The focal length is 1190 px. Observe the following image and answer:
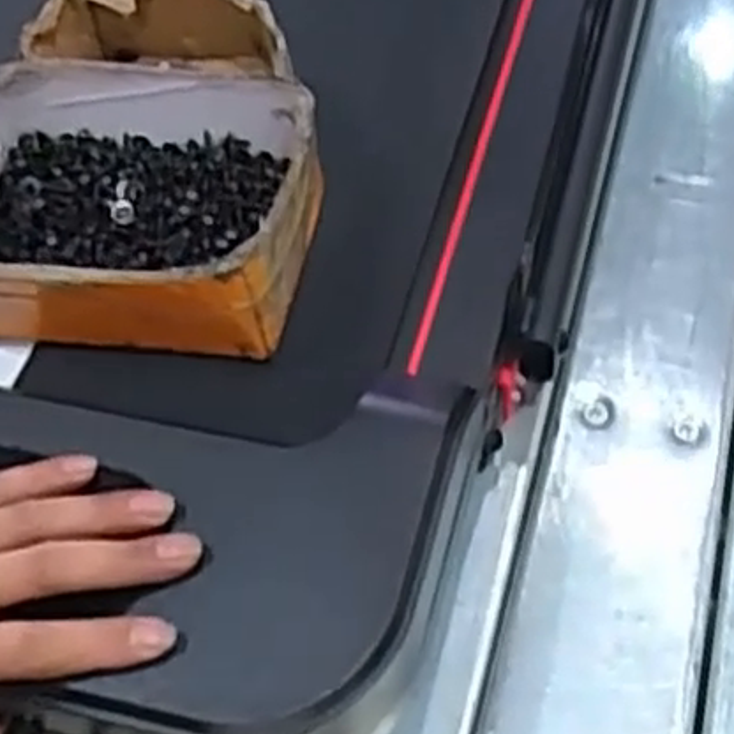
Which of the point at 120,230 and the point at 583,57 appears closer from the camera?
the point at 120,230

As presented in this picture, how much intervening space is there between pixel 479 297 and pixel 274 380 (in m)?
0.361

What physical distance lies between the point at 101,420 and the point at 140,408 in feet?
0.062

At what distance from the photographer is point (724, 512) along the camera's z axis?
60.9cm

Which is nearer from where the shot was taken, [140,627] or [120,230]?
[140,627]

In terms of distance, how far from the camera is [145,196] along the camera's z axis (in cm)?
63.7

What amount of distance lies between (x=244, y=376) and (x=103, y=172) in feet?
0.478

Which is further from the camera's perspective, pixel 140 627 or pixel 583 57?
pixel 583 57

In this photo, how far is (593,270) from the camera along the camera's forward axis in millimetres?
698

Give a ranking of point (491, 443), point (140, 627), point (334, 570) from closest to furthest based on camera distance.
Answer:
point (140, 627)
point (334, 570)
point (491, 443)

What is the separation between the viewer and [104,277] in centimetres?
54.3

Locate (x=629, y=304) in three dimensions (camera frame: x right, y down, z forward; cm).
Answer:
(15.2, -3.6, 68.3)

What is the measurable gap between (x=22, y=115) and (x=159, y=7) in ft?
0.322

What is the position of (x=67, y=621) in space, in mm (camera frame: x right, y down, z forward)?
(-114, 97, 489)

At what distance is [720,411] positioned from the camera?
635 mm

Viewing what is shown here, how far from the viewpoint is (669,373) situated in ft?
2.131

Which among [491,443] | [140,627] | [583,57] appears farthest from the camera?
[583,57]

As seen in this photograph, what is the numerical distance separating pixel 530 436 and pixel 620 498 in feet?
0.193

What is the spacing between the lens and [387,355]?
573 millimetres

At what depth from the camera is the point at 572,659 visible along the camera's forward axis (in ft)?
1.907

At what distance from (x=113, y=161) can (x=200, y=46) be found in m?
0.092

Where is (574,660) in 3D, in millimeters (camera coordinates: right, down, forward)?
(100, 139, 581)

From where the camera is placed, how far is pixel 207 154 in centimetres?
63.9
